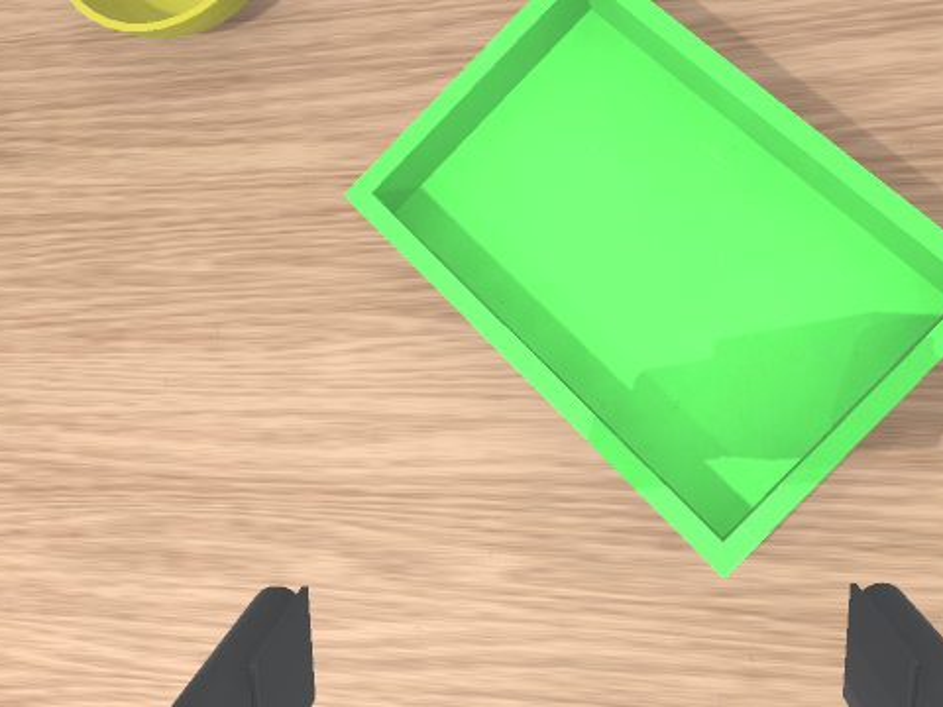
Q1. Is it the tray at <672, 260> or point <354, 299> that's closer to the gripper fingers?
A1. tray

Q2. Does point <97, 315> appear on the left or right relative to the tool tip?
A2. left

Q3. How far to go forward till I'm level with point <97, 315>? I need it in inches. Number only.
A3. 6.4

